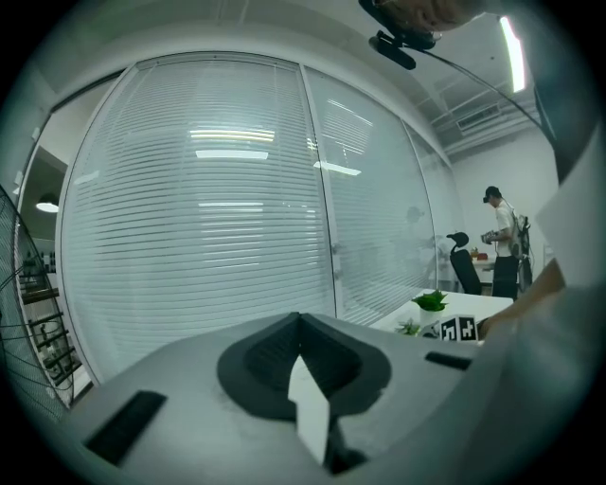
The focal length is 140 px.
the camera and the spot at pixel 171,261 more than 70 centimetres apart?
nope
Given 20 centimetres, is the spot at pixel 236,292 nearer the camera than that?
nope
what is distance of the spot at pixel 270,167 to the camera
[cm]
Roughly 45.8 centimetres.
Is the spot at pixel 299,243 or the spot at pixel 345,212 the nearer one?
The spot at pixel 299,243, by the look of it.
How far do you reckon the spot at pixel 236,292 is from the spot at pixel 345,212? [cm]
~48.9 centimetres
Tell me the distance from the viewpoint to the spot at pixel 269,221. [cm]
Approximately 44.5 centimetres.
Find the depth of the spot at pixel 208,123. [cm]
About 37.0 centimetres.
